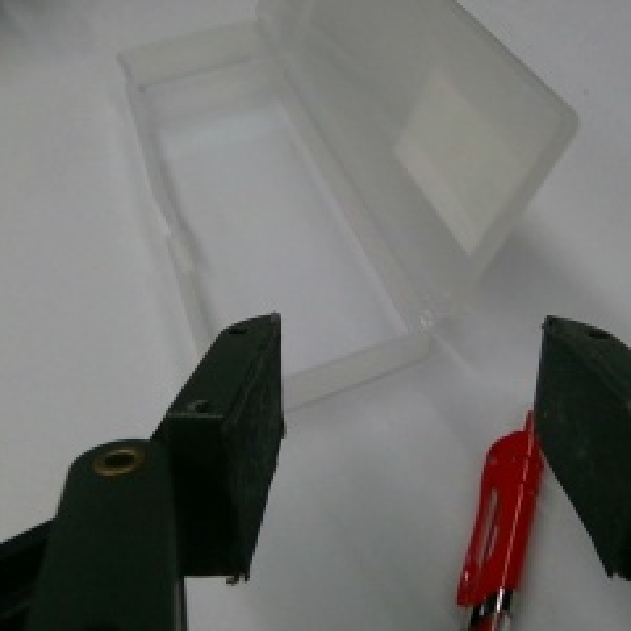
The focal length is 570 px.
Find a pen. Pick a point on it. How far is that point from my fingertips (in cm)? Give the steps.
Where the fingertips would meet: pixel (399, 348), depth ≈ 11.2 cm
Pen: pixel (500, 516), depth ≈ 15.3 cm
Ahead = object depth - fingertip depth = 15.3 - 11.2 = 4.1 cm
Right of the fingertips ≈ 3.1 cm
Down from the fingertips ≈ 4.8 cm
Distance = √(ahead² + right² + down²) = √(4.1² + 3.1² + 4.8²) = 7.0 cm
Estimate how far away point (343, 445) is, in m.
0.18
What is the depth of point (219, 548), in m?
0.07
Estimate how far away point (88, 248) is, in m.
0.23
